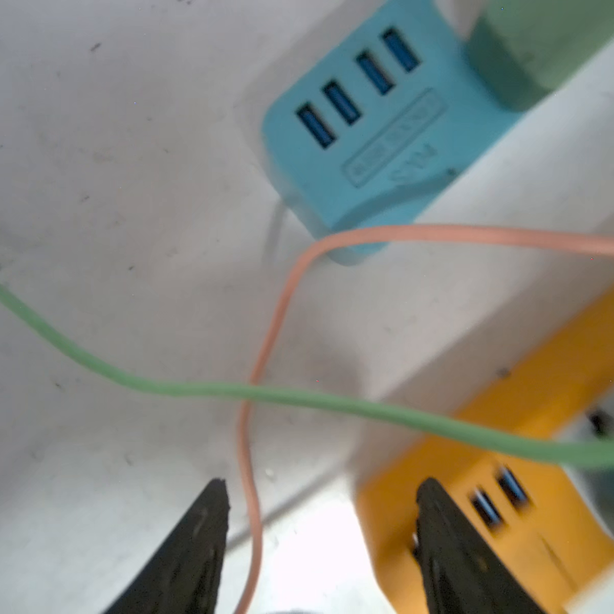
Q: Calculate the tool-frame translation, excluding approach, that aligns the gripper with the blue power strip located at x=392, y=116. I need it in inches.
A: Move 0.8 inches to the right and 3.4 inches up.
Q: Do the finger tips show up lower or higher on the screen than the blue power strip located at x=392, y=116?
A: In the 2D image, the finger tips appear lower than the blue power strip located at x=392, y=116.
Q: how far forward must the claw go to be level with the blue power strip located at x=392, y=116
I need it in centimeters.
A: Approximately 4.4 centimeters.
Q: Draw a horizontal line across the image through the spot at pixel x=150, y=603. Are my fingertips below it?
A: No.
